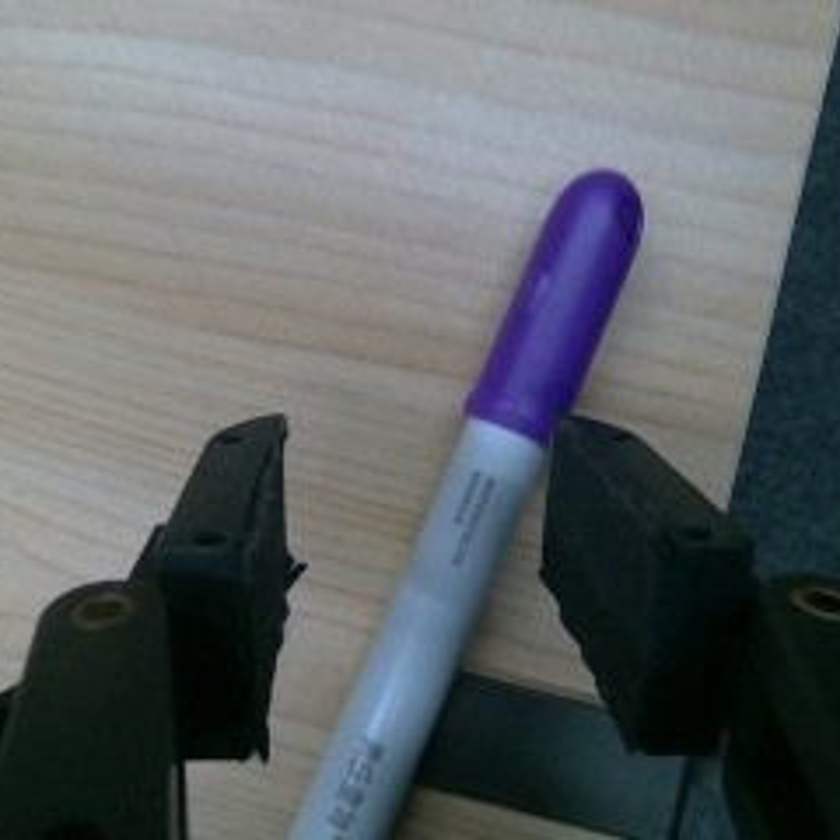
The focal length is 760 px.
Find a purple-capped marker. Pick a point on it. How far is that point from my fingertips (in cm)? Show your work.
Where the fingertips would meet: at (412, 464), depth: about 11.2 cm
Purple-capped marker: at (488, 526), depth: about 12.9 cm
Ahead = object depth - fingertip depth = 12.9 - 11.2 = 1.7 cm
Right of the fingertips: about 1.4 cm
Down from the fingertips: about 1.2 cm
Total distance = sqrt(ahead^2 + right^2 + down^2) = sqrt(1.7^2 + 1.4^2 + 1.2^2) = 2.5 cm
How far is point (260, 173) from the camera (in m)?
0.14
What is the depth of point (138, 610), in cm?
6.8
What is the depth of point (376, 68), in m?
0.14
